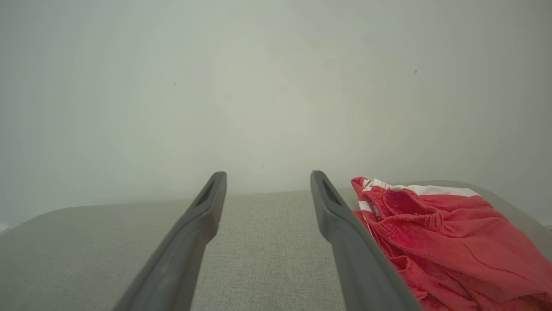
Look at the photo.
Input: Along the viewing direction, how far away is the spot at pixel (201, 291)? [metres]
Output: approximately 0.233 m
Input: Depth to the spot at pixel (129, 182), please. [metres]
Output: approximately 0.608 m
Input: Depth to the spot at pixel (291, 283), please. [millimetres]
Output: approximately 233 mm
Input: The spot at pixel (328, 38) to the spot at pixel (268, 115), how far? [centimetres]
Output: approximately 20.9 cm
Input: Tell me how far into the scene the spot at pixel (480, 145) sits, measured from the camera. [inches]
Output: approximately 19.7 in
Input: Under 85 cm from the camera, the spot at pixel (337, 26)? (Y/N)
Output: Y
